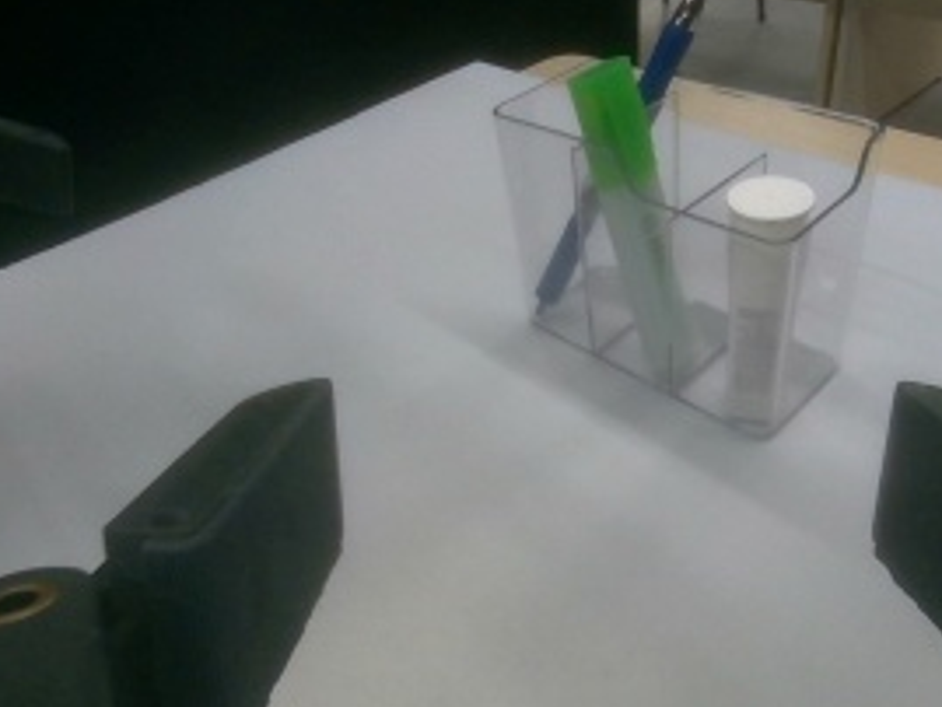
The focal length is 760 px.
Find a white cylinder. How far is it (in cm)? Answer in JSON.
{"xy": [768, 201], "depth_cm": 23.4}
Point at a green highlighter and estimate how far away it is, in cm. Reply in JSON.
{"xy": [604, 85], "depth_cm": 25.3}
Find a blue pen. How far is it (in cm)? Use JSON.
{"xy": [677, 36], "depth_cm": 27.6}
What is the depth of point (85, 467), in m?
0.314
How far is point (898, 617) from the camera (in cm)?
22.3
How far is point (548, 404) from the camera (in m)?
0.311
